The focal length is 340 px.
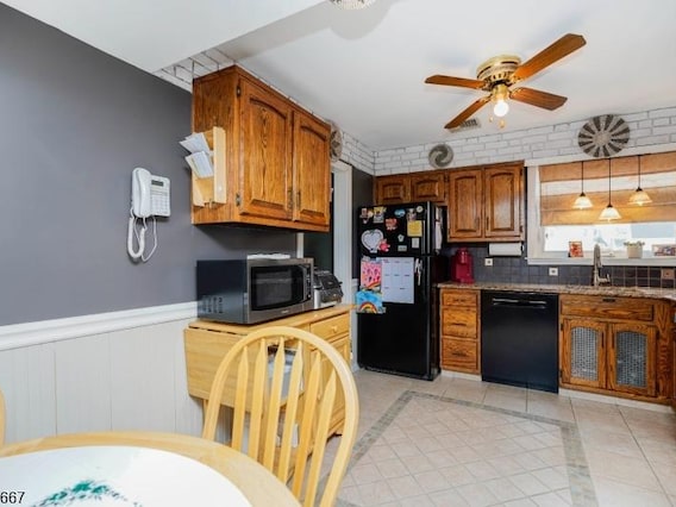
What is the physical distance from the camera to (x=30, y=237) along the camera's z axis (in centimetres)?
132

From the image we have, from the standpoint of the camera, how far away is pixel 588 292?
2.73 m

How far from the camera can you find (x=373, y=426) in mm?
2387

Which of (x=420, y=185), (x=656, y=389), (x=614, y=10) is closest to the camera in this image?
(x=614, y=10)

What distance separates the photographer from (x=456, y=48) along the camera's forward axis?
204 centimetres

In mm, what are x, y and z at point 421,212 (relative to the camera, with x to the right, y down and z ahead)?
(788, -385, 3198)

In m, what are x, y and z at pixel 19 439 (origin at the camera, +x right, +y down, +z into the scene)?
(-1.17, 0.68, 1.27)

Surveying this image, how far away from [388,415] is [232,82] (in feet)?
7.91

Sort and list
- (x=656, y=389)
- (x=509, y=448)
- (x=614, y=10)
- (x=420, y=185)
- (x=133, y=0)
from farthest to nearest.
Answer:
(x=420, y=185), (x=656, y=389), (x=509, y=448), (x=614, y=10), (x=133, y=0)

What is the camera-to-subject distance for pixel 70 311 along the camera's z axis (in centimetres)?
143

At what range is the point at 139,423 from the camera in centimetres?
163

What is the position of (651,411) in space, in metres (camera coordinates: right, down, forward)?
(2.39, 1.20, 2.57)

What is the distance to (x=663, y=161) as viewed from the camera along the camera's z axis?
286cm

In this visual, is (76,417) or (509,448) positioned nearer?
(76,417)

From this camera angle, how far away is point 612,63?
2.18m

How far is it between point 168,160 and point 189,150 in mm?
121

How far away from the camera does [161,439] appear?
2.74ft

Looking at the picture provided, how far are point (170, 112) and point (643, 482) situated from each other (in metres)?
3.15

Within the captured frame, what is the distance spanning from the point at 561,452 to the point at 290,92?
3035mm

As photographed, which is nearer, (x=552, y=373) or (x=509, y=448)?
(x=509, y=448)

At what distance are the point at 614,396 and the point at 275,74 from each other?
3.57 metres

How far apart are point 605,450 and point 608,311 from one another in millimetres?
1107
